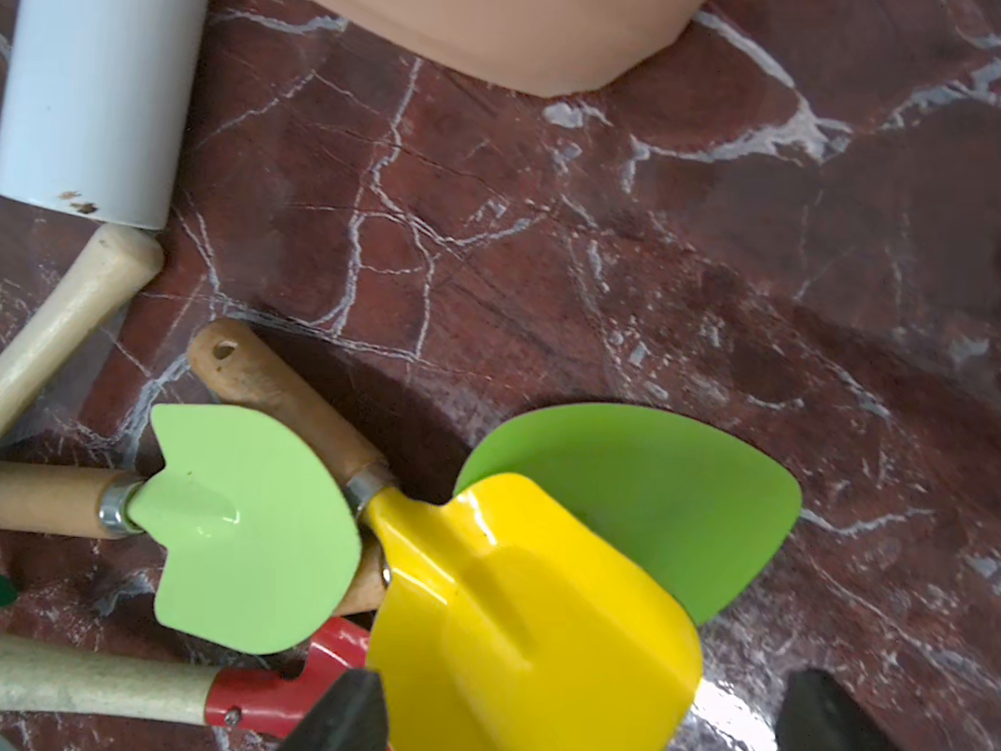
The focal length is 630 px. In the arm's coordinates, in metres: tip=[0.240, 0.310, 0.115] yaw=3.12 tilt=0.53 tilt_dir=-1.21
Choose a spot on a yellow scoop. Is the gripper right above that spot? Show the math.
Yellow scoop: at (533, 665)
Going straight down, the gripper lands at: (634, 575)
Offset right in the image ≈ -0.026 m
Offset up in the image ≈ -0.023 m
Image right, in the arm's axes = (cos(yaw), sin(yaw)) = (cos(3.12), sin(3.12)) = (-1.000, 0.022)
Image up, in the arm's axes = (-sin(yaw), cos(yaw)) = (-0.022, -1.000)
Move = offset right · image right + offset up · image up = -0.026 · (-1.000, 0.022) + (-0.023) · (-0.022, -1.000) = (0.027, 0.022) m
Target = tip + move = (0.240, 0.310) + (0.027, 0.022) = (0.267, 0.332) m
Distance to move = √(0.027² + 0.022²) = 0.035 m
Lined up (within 0.02 m)? 0.035 ≥ 0.02, so no
